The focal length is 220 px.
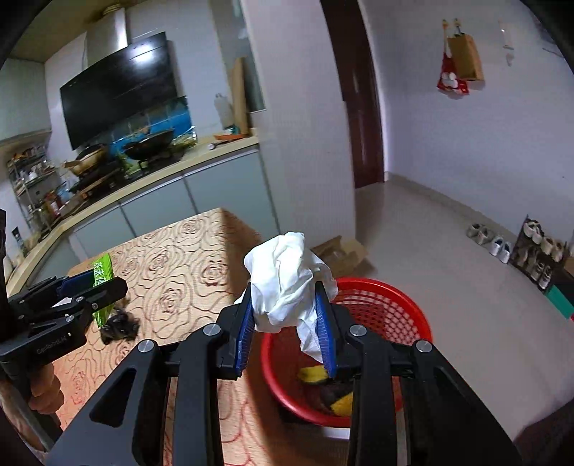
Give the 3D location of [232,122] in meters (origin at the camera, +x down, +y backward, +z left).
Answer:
(-0.725, -1.262, 0.338)

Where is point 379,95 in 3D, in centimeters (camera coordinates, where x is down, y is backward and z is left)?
(-131.8, -163.5, -88.5)

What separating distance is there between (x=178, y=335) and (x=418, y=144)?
206.5cm

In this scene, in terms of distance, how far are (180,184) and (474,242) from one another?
1814 mm

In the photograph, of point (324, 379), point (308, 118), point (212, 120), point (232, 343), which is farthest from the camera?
point (212, 120)

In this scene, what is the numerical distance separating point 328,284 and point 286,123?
735 mm

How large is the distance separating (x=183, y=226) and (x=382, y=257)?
1111 mm

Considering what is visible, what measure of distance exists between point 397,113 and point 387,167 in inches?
24.38

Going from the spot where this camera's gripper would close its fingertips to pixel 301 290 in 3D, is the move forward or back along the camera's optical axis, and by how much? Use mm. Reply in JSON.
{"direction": "back", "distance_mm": 22}

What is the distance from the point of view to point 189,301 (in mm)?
318

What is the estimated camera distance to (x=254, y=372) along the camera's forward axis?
8.93 inches

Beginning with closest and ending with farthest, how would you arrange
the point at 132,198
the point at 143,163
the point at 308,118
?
the point at 308,118, the point at 132,198, the point at 143,163

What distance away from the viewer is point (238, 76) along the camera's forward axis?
0.816 m

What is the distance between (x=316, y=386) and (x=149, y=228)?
1.019 m

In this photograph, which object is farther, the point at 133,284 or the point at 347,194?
the point at 347,194

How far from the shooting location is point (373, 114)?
1724 mm

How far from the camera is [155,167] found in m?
0.975

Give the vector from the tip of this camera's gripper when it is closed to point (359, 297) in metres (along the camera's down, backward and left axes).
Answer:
(0.056, -0.176, -0.109)

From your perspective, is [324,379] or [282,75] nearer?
[324,379]

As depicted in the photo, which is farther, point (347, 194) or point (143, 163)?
point (143, 163)

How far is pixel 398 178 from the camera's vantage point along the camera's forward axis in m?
1.970

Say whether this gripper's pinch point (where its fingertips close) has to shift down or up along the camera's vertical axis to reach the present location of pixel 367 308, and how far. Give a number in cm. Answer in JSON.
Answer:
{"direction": "down", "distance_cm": 7.4}

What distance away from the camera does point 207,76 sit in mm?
1120

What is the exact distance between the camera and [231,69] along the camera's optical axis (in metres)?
0.944

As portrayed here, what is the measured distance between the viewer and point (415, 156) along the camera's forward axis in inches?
64.93

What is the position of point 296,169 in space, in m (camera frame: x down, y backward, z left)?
(-0.252, -0.820, -0.042)

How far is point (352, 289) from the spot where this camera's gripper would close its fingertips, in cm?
20.3
